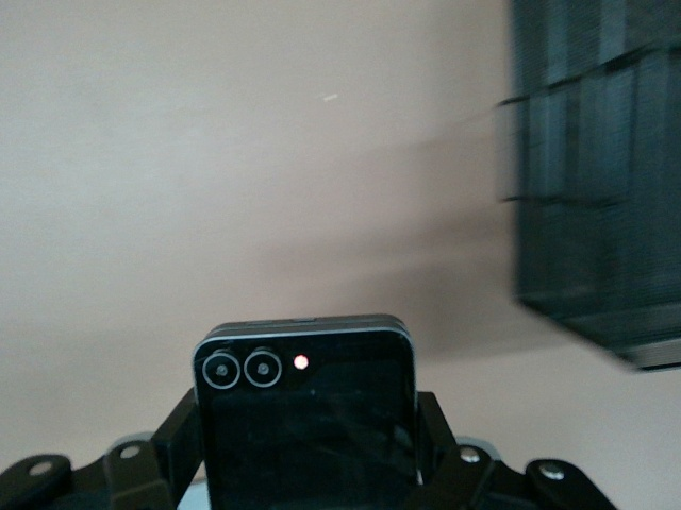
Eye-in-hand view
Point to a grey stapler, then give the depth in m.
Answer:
can't see any grey stapler
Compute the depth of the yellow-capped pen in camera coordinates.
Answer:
no yellow-capped pen in this image
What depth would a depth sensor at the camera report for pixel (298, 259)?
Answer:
around 0.378 m
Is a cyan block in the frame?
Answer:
no
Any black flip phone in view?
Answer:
yes
